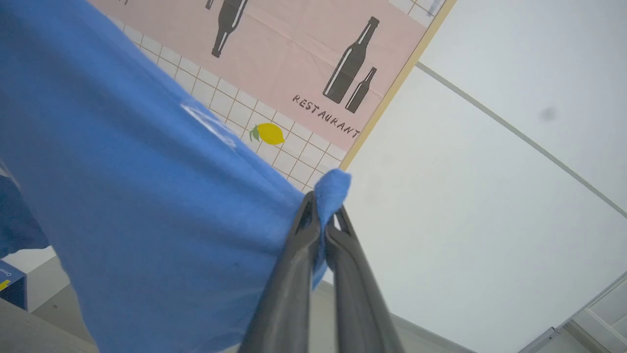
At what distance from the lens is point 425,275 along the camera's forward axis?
2.925 feet

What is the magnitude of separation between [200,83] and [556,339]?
1.618m

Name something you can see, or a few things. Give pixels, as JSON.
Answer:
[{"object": "bright blue soft jersey shirt", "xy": [147, 195]}]

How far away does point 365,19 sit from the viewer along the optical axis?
515 millimetres

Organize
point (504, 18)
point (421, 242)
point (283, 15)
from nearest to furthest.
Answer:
point (283, 15) → point (504, 18) → point (421, 242)

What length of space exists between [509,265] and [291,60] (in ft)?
3.314

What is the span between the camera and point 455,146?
0.716m

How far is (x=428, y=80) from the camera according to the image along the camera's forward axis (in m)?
0.655

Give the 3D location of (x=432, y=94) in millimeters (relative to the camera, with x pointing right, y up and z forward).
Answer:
(329, 224, 668)

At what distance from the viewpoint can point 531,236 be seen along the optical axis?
81.2 centimetres

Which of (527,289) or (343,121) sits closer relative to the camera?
(343,121)

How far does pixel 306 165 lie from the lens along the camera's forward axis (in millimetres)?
611

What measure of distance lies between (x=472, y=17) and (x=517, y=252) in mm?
780

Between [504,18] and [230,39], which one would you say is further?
[504,18]

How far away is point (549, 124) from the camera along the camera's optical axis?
2.161ft

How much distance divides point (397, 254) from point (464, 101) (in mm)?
540

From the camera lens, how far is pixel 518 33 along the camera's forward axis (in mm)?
594

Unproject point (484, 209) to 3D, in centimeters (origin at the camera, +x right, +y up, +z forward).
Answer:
(56.2, -11.2, 79.1)
